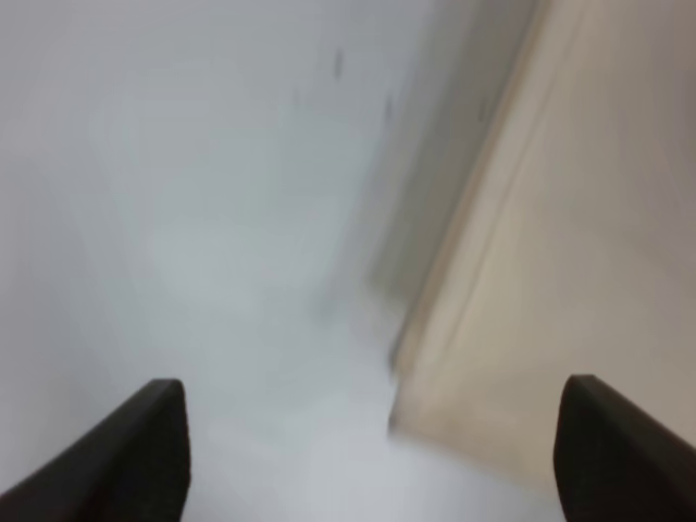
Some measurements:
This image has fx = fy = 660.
Q: Can you tell how far the point at [485, 79] is from the camera? Tell me briefly.
A: The camera is separated from the point at [485, 79] by 24.4 cm.
Q: depth of the point at [179, 160]
Tell me briefly.
A: The distance from the camera to the point at [179, 160] is 25.9 cm.
Q: Roughly how far is the point at [333, 189] from the point at [510, 376] in the actual scene? Tell me briefly.
A: The estimated distance from the point at [510, 376] to the point at [333, 189] is 10.8 cm.
Q: Compute the norm of the vector from the point at [237, 237] to the point at [307, 495]. Tell me briefly.
A: The estimated distance from the point at [307, 495] to the point at [237, 237] is 13.7 cm.
Q: Let me check the distance from the point at [532, 433] to the point at [179, 160]. Tell me briefly.
A: The 3D distance between the point at [532, 433] and the point at [179, 160] comes to 19.6 cm.
Q: camera to the point at [510, 376] distance pls
Tell me briefly.
A: In this image, the depth of the point at [510, 376] is roughly 27.9 cm.
Q: The point at [333, 189] closer than the point at [532, 433]? True or false?
A: True
Q: From the camera, how far is the point at [307, 495]? Tell me briefly.
A: Seen from the camera, the point at [307, 495] lies at a depth of 32.4 cm.
